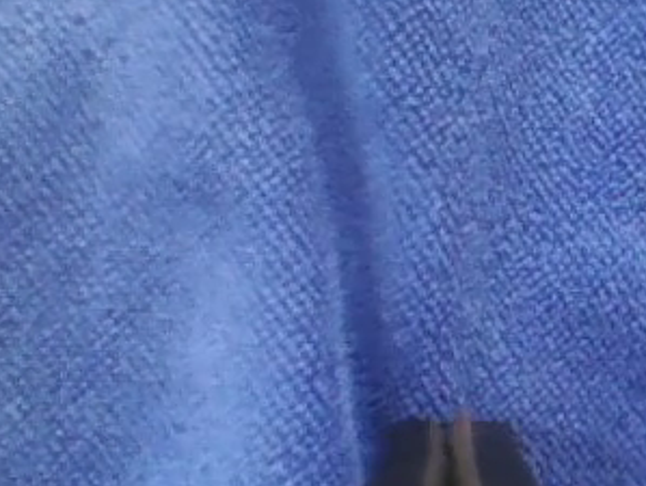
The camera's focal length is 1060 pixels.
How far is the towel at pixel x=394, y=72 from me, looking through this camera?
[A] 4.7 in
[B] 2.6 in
[A] 4.7 in
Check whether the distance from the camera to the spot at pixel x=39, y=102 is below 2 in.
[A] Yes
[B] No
[B] No
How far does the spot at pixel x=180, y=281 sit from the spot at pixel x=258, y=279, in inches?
0.3 in
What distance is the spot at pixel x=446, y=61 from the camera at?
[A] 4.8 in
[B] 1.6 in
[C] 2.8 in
[A] 4.8 in
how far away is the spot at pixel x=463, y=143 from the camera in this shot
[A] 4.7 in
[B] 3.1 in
[A] 4.7 in
